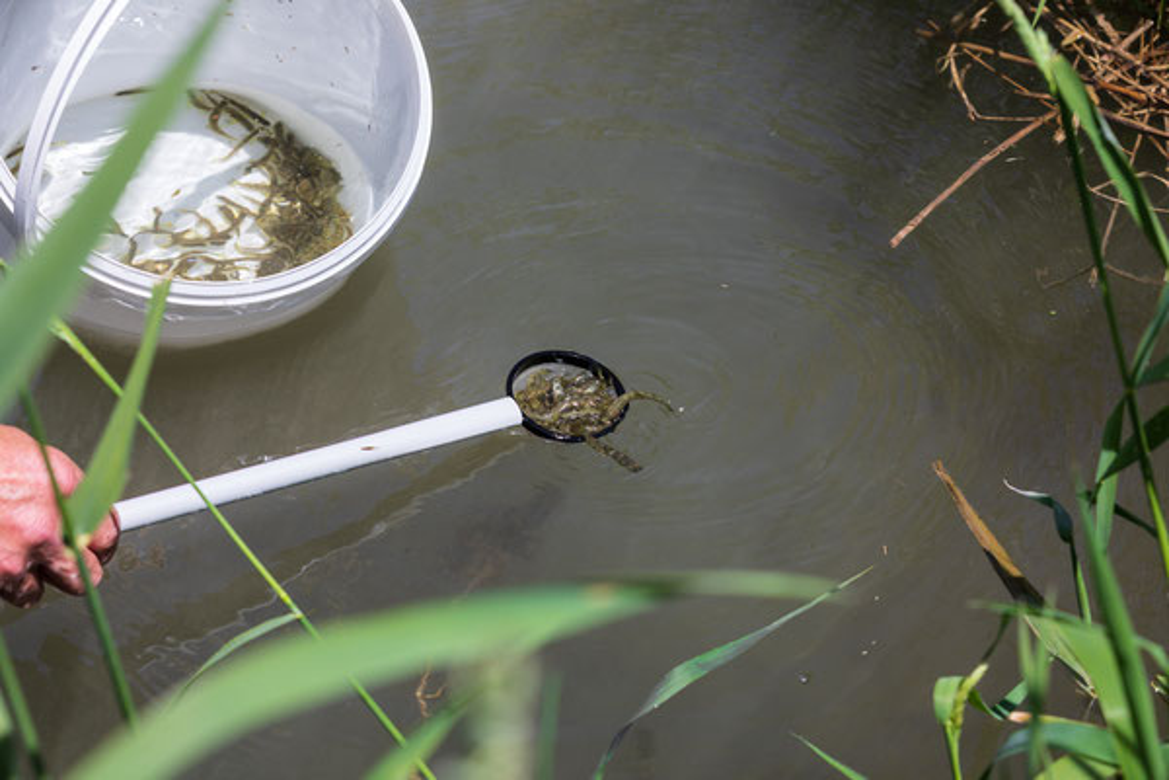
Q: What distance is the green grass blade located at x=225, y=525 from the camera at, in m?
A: around 0.658 metres
